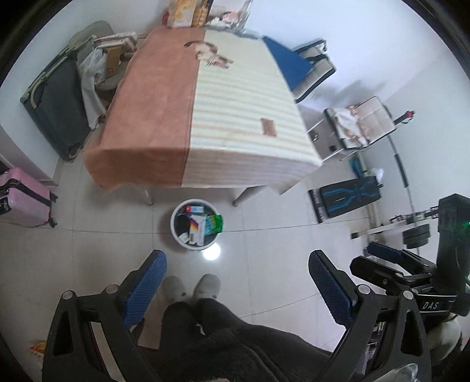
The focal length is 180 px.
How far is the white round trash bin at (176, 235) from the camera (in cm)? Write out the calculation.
True size ≈ 23.7 cm
Edges: (177, 206), (214, 243)
Size in pixels = sqrt((214 - 177)^2 + (243 - 206)^2) = 52 px
Distance = focal length * true size / size in pixels = 180 * 23.7 / 52 = 82.0 cm
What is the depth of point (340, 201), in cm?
137.4
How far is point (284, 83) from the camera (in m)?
0.670
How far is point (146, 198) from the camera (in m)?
0.868
